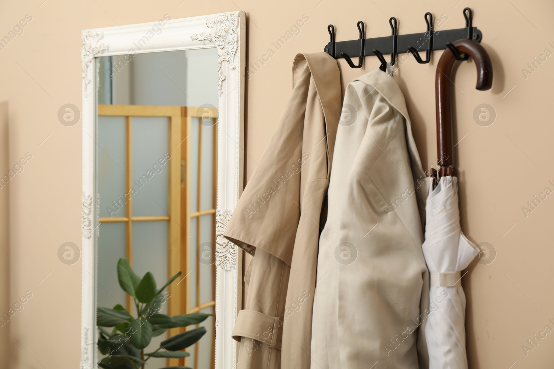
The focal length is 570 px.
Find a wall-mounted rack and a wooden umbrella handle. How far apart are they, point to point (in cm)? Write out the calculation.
Wall-mounted rack: at (400, 41), depth ≈ 123.3 cm
Wooden umbrella handle: at (446, 95), depth ≈ 116.9 cm
Offset in the image plane ≈ 15.0 cm
Depth offset = 123.3 - 116.9 = 6.4 cm
Straight-line distance = sqrt(offset in the image plane^2 + depth offset^2) = sqrt(15.0^2 + 6.4^2) = 16.3 cm
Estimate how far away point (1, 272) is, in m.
1.840
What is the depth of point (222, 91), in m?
1.431
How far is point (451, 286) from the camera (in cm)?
113.6
